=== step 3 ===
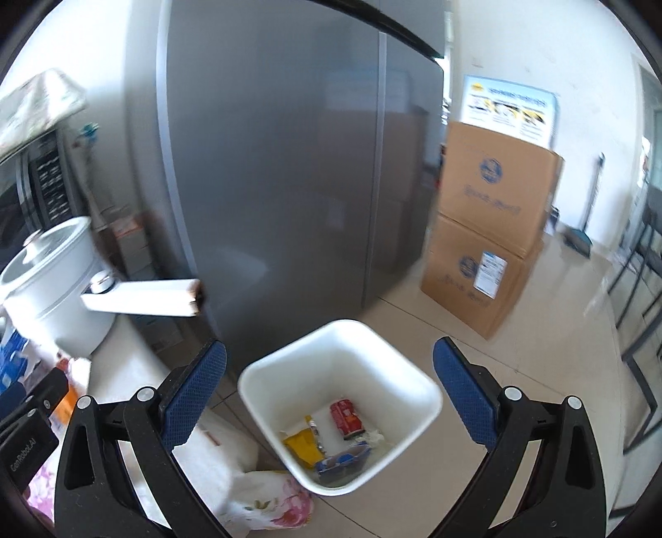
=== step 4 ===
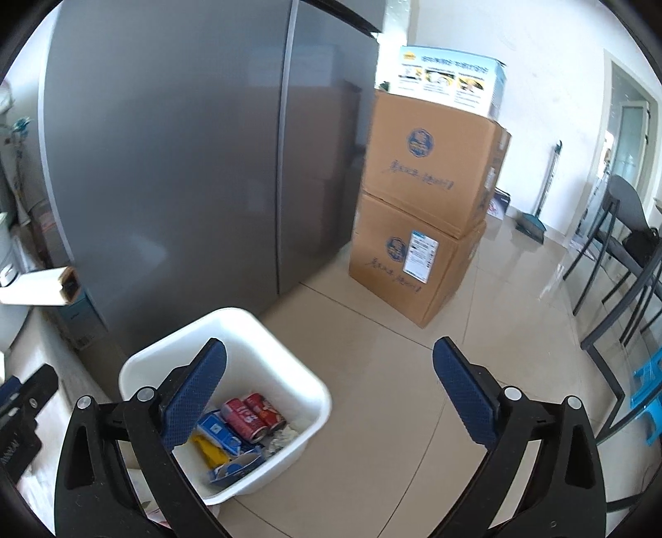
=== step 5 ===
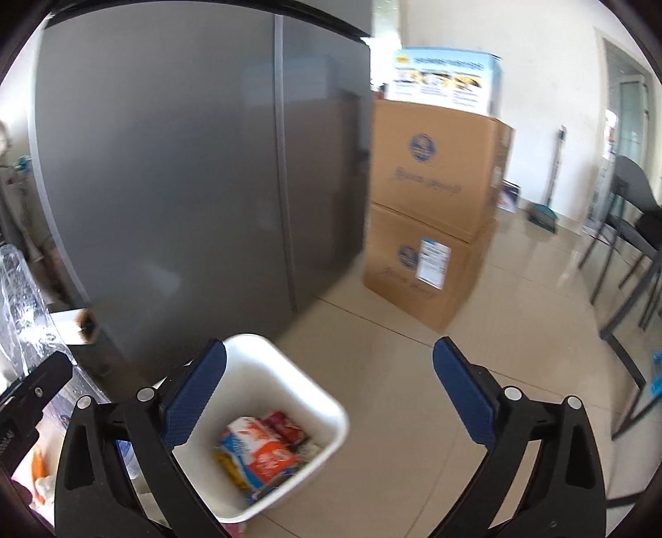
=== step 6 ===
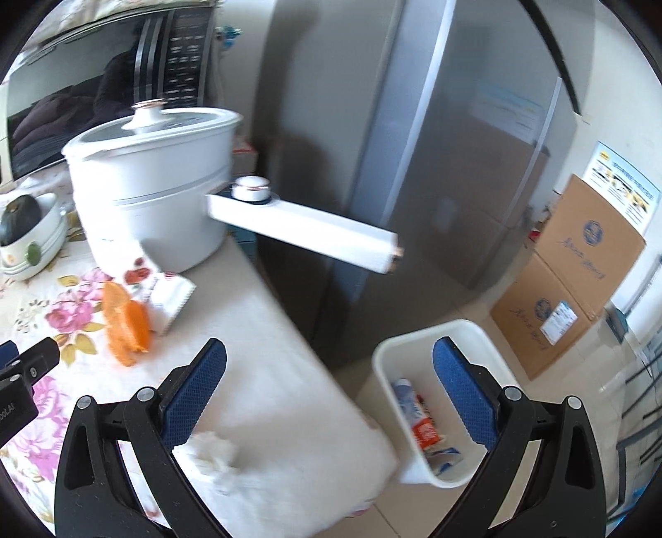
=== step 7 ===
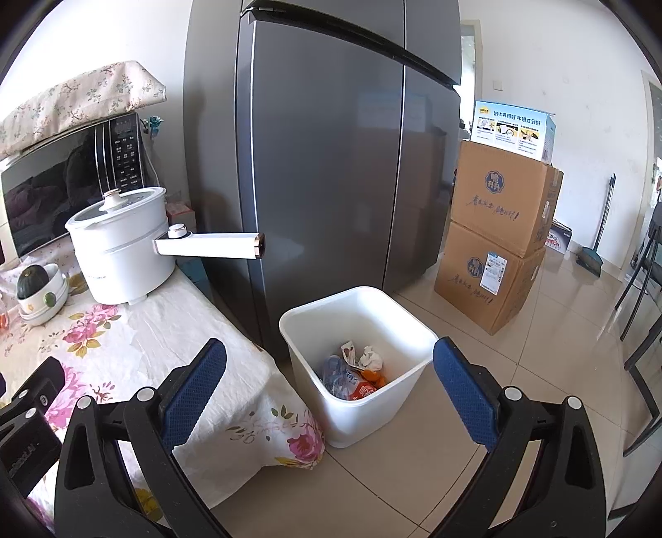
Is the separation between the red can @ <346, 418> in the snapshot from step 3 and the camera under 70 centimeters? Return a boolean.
true

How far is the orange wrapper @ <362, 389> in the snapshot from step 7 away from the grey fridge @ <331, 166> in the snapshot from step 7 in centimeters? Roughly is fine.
46 centimeters

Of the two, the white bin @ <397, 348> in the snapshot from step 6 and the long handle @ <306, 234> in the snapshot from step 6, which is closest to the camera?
the long handle

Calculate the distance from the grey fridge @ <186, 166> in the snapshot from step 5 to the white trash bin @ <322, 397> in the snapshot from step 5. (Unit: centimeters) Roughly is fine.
36 centimeters

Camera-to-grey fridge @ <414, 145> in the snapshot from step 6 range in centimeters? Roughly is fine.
22 centimeters

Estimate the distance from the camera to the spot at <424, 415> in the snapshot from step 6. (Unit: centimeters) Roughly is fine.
41 centimeters

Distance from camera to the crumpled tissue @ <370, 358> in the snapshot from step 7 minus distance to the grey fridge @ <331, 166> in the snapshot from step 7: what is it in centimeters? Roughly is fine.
8 centimeters

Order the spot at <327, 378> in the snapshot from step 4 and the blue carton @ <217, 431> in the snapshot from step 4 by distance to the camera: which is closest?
the blue carton @ <217, 431> in the snapshot from step 4

